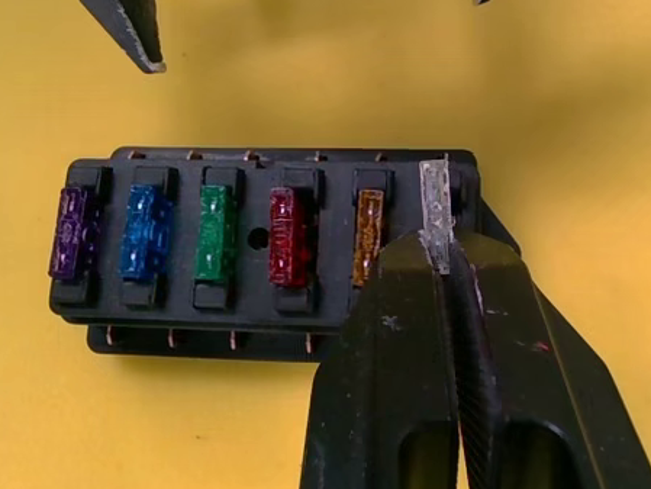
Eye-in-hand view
Physically, the fuse seen at x=145, y=240 is about 2.1 centimetres in length.
